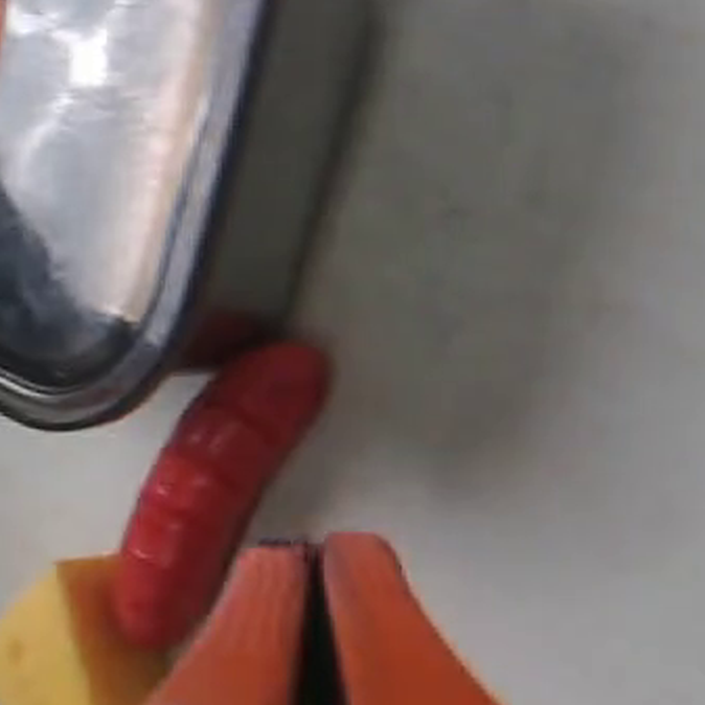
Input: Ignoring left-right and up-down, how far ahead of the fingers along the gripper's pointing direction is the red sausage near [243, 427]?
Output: 14.0 centimetres
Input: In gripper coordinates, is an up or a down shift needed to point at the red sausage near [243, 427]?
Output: down
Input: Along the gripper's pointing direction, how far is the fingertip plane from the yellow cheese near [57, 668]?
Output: 13.5 centimetres
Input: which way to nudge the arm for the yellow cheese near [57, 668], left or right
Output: left
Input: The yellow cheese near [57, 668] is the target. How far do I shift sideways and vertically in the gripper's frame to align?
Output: left 7.0 centimetres, then down 11.3 centimetres
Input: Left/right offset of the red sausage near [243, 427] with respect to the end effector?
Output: left 1.8 centimetres
